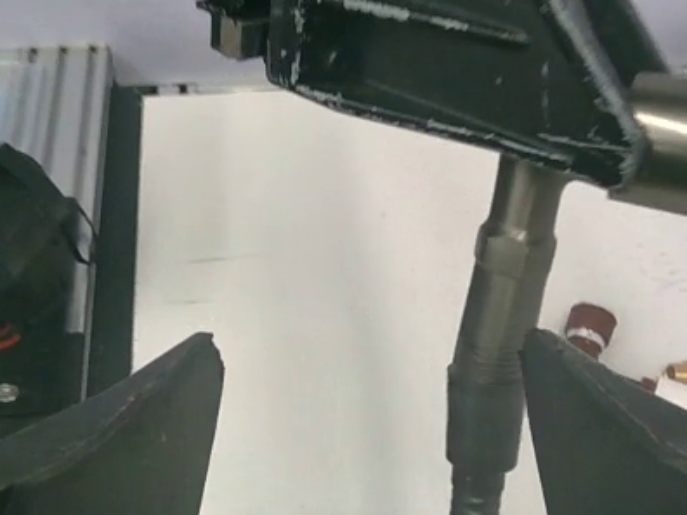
Query: Find the depth of the point at x=9, y=45. Reply in plain English.
Result: The camera sees the point at x=9, y=45 at a depth of 728 mm.
Query: Of the point at x=332, y=125 and the point at x=604, y=456, which has the smaller depth? Reply in plain English.
Result: Comparing how far the point at x=332, y=125 and the point at x=604, y=456 are from the camera, the nearer is the point at x=604, y=456.
Query: Distance of the point at x=304, y=375 from the lens? Reply in plain English.
Result: In camera coordinates, the point at x=304, y=375 has a depth of 527 mm.
Query: Quick one: depth of the point at x=327, y=84? Reply in plain English.
Result: The range from the camera to the point at x=327, y=84 is 158 mm.
